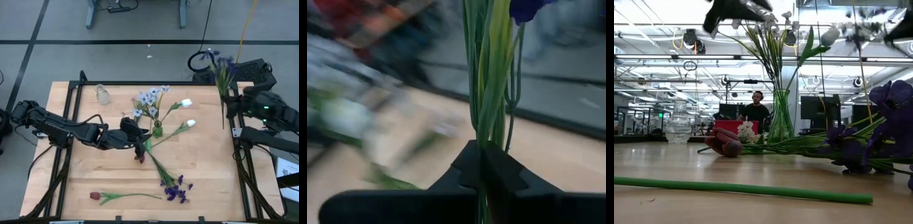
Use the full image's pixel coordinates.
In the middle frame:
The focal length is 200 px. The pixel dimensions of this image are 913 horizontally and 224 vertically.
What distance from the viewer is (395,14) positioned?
2972 millimetres

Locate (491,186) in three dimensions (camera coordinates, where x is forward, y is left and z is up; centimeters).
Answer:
(8.2, -1.4, -3.1)

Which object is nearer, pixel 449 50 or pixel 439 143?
pixel 439 143

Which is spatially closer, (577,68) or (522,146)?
(522,146)

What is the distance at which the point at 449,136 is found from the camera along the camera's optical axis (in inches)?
21.22

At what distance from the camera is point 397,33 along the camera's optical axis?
3.188 metres

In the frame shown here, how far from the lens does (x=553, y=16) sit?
2355 millimetres

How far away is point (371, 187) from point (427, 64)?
2683 millimetres

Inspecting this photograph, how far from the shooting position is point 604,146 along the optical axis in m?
0.348

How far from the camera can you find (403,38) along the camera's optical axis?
326.9 centimetres

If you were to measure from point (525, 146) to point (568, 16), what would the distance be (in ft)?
8.301

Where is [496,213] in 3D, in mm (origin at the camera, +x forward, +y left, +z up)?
(75, -15, -39)

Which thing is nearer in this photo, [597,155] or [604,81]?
[597,155]

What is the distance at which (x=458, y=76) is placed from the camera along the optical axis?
2.569 m

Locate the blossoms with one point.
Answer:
(528, 7)

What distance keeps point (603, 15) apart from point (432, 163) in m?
2.304

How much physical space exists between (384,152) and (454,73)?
85.33 inches

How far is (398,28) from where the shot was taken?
318.2 centimetres
